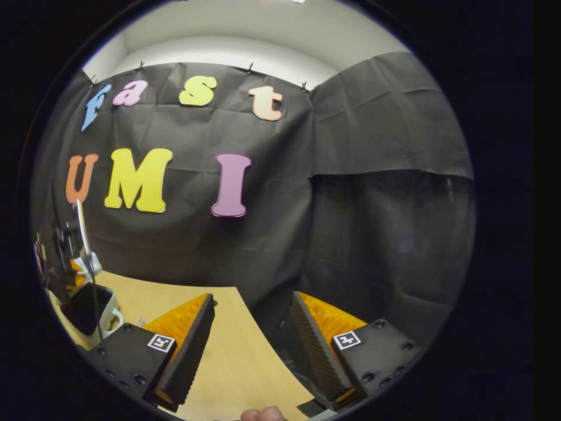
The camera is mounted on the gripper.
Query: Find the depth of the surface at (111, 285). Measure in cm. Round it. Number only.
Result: 53
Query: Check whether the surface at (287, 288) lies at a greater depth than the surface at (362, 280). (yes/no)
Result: yes
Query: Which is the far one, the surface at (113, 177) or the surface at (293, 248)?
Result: surface at (293, 248)
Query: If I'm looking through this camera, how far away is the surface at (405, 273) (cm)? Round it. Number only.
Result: 61
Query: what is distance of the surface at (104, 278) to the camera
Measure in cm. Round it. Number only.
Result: 56
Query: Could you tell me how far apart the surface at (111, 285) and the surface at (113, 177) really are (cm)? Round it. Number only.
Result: 57
